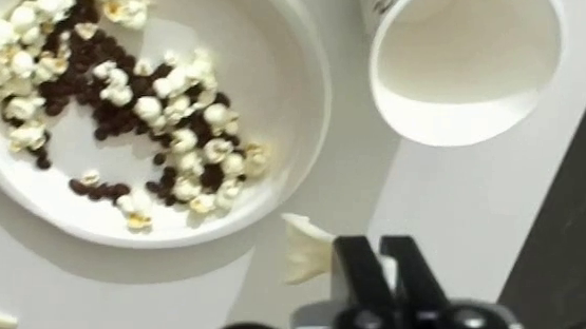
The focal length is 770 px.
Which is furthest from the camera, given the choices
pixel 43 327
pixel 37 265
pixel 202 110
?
pixel 43 327

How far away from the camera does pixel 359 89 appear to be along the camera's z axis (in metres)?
0.481

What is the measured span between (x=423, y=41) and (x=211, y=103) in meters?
0.129

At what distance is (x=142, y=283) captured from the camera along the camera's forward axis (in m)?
0.562

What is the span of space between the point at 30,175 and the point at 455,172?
0.279m

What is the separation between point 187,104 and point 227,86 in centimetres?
2.7

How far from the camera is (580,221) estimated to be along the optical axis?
148.8cm

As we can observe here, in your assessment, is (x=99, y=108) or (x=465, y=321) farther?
(x=99, y=108)

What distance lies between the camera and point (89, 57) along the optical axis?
444 mm

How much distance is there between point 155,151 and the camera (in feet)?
1.614

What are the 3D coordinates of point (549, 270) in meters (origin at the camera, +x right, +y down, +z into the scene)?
(0.501, 0.210, 1.552)

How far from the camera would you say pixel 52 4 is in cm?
41.0

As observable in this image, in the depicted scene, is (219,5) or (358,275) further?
(219,5)

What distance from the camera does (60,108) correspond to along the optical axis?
464mm

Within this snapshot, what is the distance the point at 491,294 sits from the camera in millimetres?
594

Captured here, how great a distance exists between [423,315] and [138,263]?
1.436 feet

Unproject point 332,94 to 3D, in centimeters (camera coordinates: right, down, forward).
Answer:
(2.3, -4.3, 47.9)

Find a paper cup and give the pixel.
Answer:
(457, 58)
